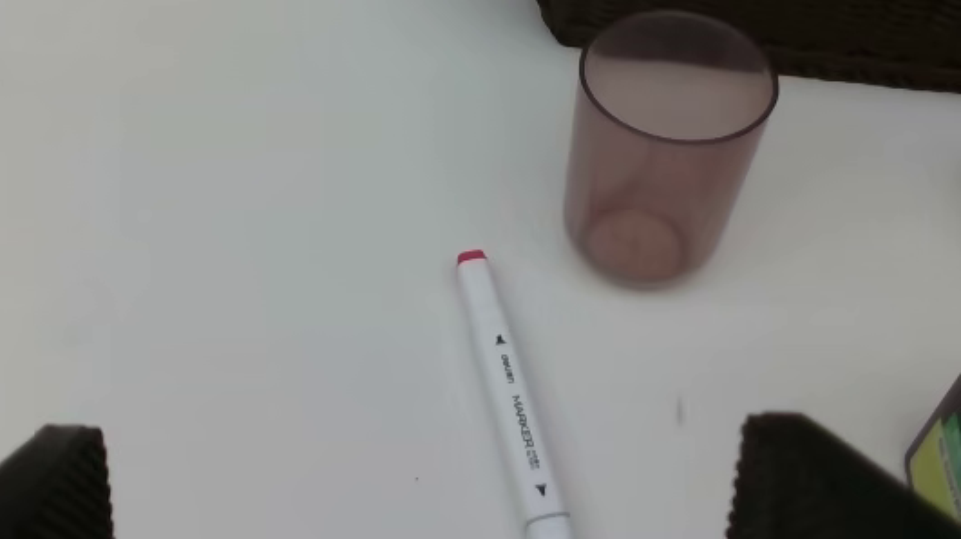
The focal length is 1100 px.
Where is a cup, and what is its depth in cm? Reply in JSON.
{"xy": [670, 151], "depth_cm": 34.3}
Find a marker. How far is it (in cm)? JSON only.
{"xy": [522, 425], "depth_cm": 35.9}
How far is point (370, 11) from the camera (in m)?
0.510
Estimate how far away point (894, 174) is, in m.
0.439
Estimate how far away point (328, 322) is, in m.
0.400
